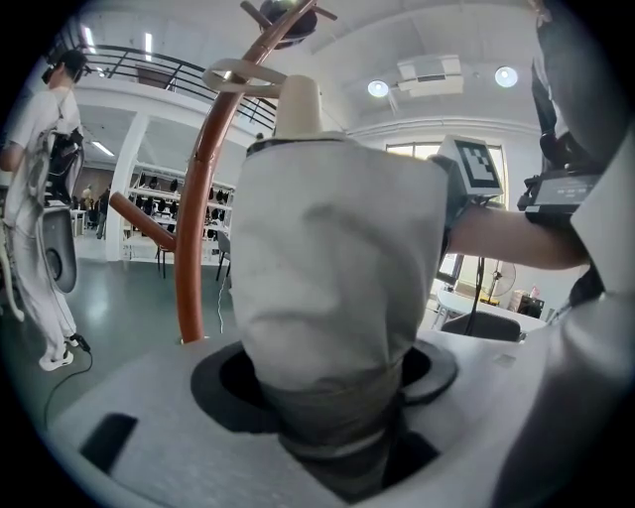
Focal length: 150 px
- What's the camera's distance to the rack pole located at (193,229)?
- Approx. 13 cm.
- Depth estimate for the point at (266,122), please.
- Approx. 266 cm.
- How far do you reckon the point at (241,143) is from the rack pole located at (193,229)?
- Approx. 324 cm.
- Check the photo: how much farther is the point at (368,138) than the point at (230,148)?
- Approx. 175 cm.
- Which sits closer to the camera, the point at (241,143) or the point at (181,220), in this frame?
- The point at (181,220).
